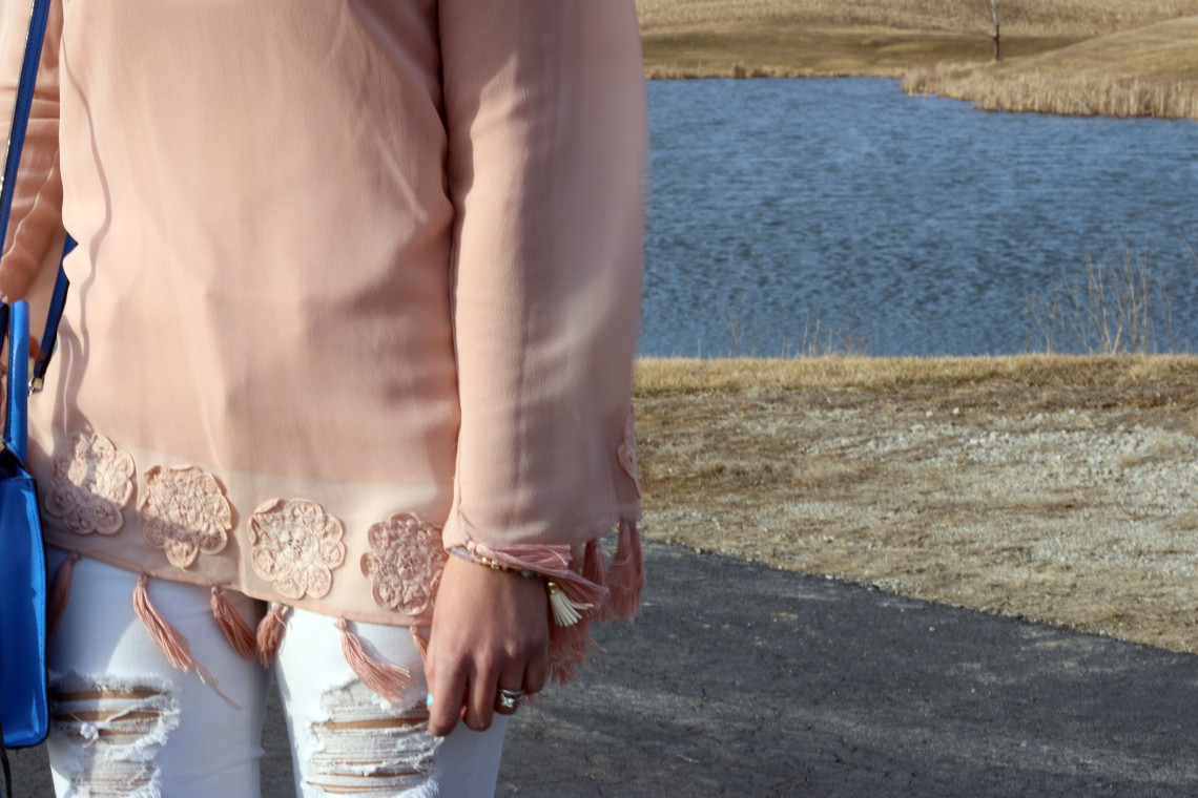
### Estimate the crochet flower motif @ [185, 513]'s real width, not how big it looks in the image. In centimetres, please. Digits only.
7

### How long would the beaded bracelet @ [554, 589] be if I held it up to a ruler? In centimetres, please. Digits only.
11

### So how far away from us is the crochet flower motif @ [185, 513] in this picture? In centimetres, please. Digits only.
167

